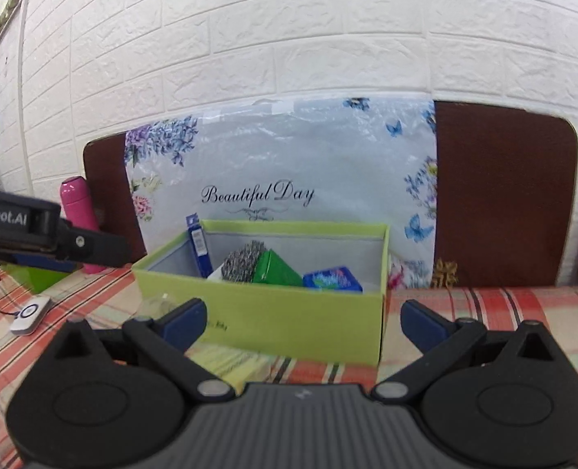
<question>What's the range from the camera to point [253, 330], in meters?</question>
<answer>It's about 0.293m away.</answer>
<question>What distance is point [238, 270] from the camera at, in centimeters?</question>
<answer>The depth is 33.7cm.</answer>
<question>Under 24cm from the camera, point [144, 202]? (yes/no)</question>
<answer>no</answer>
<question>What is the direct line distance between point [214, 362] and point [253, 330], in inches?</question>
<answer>About 2.2in, straight-line.</answer>
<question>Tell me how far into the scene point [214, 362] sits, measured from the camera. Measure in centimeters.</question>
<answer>It's about 25.4cm away.</answer>
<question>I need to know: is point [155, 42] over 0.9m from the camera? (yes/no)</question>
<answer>no</answer>
